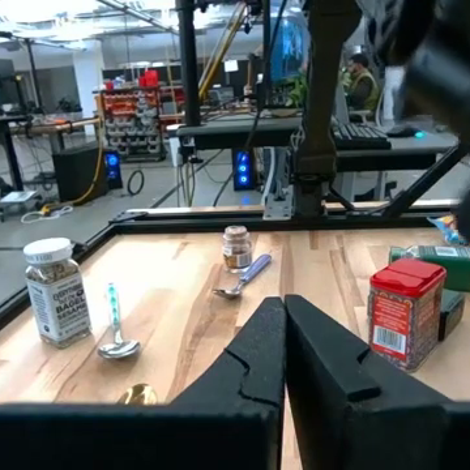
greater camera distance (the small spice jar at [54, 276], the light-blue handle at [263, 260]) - the light-blue handle
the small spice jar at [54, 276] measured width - 54 mm
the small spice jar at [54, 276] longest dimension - 115 mm
